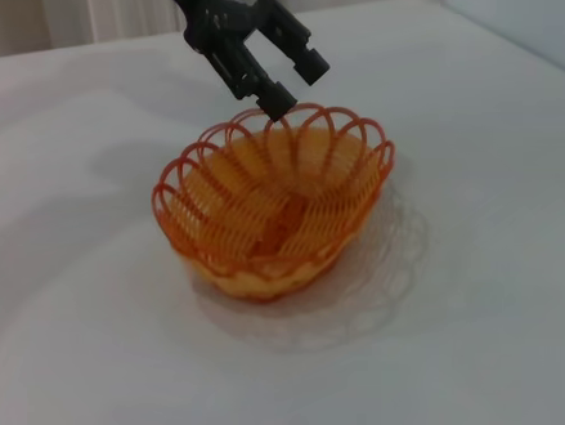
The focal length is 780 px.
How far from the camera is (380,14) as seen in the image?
81.9cm

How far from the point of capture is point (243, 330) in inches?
15.44

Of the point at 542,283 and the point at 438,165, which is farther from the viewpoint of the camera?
the point at 438,165

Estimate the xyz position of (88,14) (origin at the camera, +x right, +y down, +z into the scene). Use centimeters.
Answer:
(-42.9, -43.6, 175.4)

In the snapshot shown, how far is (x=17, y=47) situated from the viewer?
181.1cm

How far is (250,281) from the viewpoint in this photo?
393 millimetres

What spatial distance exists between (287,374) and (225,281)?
0.203ft

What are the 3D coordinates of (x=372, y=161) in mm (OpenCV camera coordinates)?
(54, -31, 471)

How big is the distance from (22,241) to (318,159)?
189 millimetres

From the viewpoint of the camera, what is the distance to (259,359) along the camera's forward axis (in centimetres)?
37.2

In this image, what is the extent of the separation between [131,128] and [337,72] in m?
0.192

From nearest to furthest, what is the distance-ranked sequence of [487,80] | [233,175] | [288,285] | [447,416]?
[447,416] → [288,285] → [233,175] → [487,80]

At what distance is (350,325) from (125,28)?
4.985ft

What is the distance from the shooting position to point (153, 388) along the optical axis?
35.9cm

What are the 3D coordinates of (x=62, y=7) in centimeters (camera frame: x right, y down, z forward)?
(-48.0, -44.7, 173.3)

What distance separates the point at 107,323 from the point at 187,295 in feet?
0.146

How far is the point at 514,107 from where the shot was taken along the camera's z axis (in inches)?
23.91

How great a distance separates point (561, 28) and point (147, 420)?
0.498 m

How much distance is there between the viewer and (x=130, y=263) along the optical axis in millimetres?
448

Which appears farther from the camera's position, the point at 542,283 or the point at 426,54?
the point at 426,54

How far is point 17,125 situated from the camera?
0.623 meters

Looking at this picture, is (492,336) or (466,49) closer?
(492,336)

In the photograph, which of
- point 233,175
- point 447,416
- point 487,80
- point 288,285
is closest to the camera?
point 447,416
